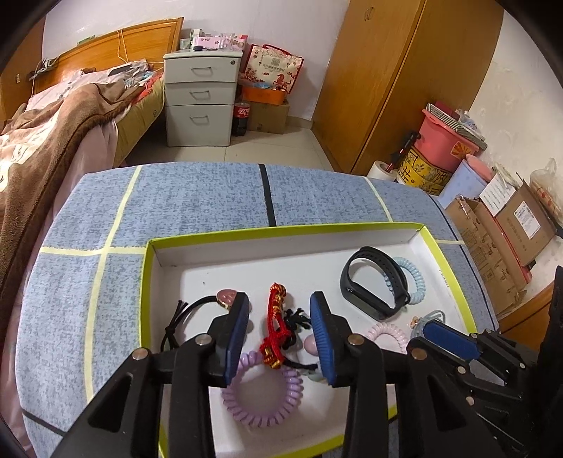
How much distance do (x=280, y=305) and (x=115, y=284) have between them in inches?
5.20

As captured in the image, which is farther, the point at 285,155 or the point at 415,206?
the point at 285,155

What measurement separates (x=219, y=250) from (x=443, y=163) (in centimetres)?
106.8

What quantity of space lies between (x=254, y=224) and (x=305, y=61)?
158.5 cm

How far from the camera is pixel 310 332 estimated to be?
150mm

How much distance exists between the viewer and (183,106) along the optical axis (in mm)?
906

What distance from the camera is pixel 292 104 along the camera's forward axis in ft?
4.633

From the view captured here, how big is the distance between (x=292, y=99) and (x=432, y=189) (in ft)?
3.841

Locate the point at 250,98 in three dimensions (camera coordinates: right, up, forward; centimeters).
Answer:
(-17.9, 91.1, 114.5)

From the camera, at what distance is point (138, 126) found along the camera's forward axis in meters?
0.688

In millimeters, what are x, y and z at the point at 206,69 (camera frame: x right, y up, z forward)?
(-350, 842, 762)

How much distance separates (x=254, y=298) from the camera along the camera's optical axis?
158 mm

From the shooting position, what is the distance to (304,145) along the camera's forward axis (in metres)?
1.394

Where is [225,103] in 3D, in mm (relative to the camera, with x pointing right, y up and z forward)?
(-281, 742, 957)

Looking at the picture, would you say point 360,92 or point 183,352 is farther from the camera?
point 360,92

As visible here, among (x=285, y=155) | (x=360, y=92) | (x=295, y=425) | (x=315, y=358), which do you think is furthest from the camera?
(x=285, y=155)

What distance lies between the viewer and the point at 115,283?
0.445 ft

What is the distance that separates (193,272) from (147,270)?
1.57 inches

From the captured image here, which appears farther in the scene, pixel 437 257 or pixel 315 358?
pixel 437 257

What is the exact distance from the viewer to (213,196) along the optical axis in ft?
0.692

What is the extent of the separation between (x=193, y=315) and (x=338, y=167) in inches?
48.55

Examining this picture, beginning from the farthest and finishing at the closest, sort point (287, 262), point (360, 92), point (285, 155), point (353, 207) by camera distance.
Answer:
point (285, 155) > point (360, 92) > point (353, 207) > point (287, 262)

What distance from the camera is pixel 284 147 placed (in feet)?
4.330
